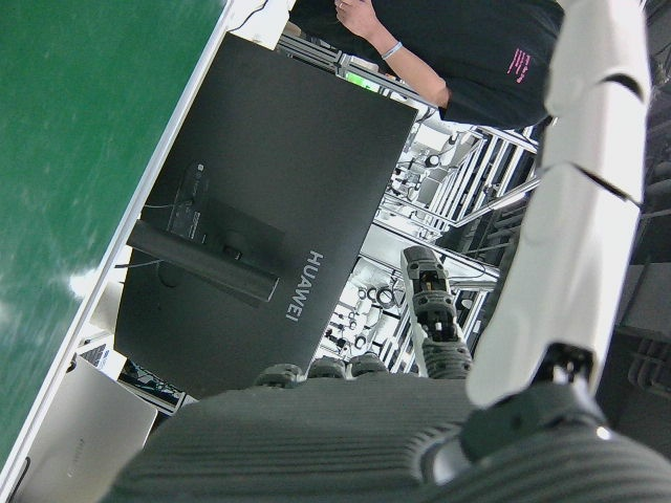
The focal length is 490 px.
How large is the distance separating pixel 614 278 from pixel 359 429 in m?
0.05

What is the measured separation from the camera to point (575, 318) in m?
0.07

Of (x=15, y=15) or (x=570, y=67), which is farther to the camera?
(x=15, y=15)

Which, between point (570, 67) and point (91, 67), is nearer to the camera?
point (570, 67)

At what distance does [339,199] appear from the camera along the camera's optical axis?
0.62 m

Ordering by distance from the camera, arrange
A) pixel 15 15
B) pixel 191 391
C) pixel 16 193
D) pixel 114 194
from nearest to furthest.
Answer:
pixel 15 15 < pixel 16 193 < pixel 114 194 < pixel 191 391

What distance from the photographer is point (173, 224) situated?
696mm

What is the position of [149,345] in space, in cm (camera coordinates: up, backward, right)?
(-14.2, -76.6, -29.5)

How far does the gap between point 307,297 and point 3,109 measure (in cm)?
51.3

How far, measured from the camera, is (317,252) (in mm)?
646

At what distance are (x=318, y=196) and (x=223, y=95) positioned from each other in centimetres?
18.2

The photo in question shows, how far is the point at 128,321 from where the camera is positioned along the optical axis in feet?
2.52

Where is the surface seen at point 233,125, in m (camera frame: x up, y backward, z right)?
(0.172, -0.642, -0.137)

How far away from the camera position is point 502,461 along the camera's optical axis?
0.06 m

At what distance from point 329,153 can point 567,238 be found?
0.56 m

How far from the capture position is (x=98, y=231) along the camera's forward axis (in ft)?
0.88

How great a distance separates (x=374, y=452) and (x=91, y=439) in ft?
2.97

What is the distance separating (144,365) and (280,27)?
90.8 centimetres

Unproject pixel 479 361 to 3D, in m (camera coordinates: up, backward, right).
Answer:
(-0.018, -0.081, 0.024)

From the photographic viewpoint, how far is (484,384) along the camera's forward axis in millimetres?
79

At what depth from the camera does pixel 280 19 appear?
122.3 cm

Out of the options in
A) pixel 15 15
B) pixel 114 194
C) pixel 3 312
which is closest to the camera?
pixel 15 15

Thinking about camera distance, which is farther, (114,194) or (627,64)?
(114,194)
